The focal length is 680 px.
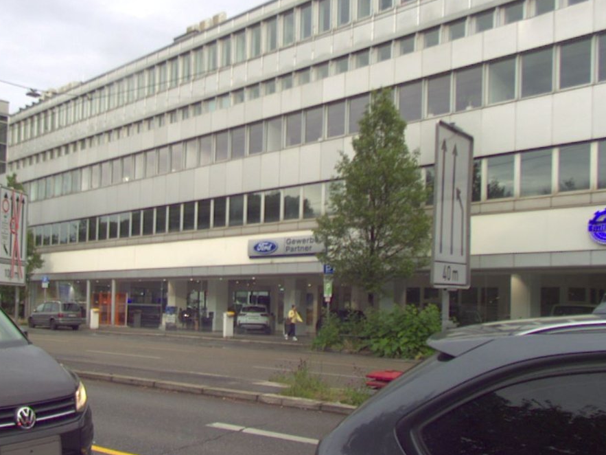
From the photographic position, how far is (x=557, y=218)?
25362mm

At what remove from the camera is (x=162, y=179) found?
3952 cm

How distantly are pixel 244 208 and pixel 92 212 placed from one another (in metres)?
14.1

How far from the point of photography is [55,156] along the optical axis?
55695mm

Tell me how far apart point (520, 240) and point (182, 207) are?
19.1m

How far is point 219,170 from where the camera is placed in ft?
120

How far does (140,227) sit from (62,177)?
22.3ft

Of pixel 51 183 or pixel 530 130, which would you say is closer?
pixel 530 130

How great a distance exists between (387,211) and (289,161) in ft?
29.7

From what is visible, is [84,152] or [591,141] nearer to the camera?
[591,141]

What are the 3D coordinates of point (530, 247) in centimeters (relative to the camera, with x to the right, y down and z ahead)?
(776, 73, 2581)

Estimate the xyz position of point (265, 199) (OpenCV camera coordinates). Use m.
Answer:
(-2.00, -1.42, 36.38)

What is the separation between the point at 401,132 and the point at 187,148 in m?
15.9

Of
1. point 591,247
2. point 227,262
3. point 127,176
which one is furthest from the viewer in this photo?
point 127,176

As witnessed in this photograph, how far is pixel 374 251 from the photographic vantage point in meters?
26.3

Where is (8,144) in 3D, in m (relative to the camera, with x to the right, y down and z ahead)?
(-27.62, -7.79, 61.55)

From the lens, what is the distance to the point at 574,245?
81.7 feet

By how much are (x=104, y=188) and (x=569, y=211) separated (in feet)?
94.8

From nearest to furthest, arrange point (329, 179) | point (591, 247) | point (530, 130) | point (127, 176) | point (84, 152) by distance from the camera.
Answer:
point (591, 247)
point (530, 130)
point (329, 179)
point (127, 176)
point (84, 152)

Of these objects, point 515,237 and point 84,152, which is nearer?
point 515,237

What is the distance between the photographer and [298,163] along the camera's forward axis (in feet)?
108

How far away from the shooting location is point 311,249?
1243 inches

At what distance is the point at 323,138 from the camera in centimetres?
3245
